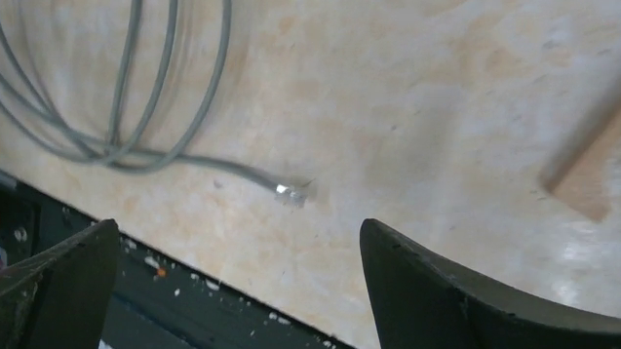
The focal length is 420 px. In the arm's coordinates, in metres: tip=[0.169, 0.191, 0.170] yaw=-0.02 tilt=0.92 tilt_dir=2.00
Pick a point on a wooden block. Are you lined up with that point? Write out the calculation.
Wooden block: pixel (576, 187)
Going straight down, the gripper lands at: (358, 185)
Offset right in the picture ≈ 0.117 m
Offset up in the picture ≈ 0.007 m
Picture right, in the arm's axes = (cos(yaw), sin(yaw)) = (cos(-0.02), sin(-0.02)) = (1.000, -0.020)
Picture up, in the arm's axes = (-sin(yaw), cos(yaw)) = (0.020, 1.000)
Move = offset right · picture right + offset up · picture up = 0.117 · (1.000, -0.020) + 0.007 · (0.020, 1.000) = (0.117, 0.005) m
Goal = tip + move = (0.169, 0.191) + (0.117, 0.005) = (0.286, 0.196) m
Distance to move = √(0.117² + 0.005²) = 0.117 m
Lined up (within 0.02 m)? 0.117 ≥ 0.02, so no
